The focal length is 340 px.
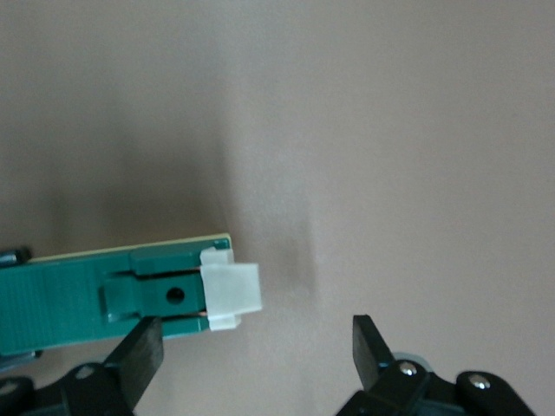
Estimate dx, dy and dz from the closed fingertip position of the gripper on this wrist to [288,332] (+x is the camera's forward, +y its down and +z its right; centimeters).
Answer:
(5.9, 2.2, 1.7)

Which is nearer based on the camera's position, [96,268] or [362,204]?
[96,268]

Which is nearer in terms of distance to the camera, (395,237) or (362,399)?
(362,399)

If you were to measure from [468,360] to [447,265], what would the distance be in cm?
7.5

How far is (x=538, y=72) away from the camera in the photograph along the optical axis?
0.825ft

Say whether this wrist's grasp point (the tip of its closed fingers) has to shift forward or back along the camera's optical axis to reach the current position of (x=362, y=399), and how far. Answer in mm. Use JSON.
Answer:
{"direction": "back", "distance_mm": 79}

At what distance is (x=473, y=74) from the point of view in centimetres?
24.2

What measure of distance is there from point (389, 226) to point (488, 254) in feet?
0.274

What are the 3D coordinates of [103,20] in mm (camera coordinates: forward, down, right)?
(198, -113, -105)

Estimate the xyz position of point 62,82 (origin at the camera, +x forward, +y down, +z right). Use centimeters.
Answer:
(19.5, -7.4, -12.7)

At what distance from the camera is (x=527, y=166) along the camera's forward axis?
25.2cm

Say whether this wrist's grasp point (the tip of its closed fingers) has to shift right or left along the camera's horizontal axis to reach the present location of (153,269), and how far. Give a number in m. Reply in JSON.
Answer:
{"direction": "left", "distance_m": 0.050}

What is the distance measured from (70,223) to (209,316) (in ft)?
0.347

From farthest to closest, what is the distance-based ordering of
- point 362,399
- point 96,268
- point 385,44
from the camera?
point 385,44
point 96,268
point 362,399

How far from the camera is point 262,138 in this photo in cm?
21.6

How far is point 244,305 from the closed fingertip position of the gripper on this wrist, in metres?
0.015

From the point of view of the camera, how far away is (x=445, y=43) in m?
0.237

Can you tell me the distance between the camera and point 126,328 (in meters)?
0.175

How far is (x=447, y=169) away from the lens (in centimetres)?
24.0

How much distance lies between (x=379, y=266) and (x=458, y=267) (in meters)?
0.063

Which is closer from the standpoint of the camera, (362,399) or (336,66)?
(362,399)

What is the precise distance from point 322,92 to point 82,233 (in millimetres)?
174

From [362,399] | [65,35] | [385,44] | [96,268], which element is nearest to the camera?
[362,399]

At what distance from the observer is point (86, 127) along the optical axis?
19.7cm

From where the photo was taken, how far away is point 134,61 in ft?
0.660

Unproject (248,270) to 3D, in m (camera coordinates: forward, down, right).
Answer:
(0.162, 0.030, -0.015)
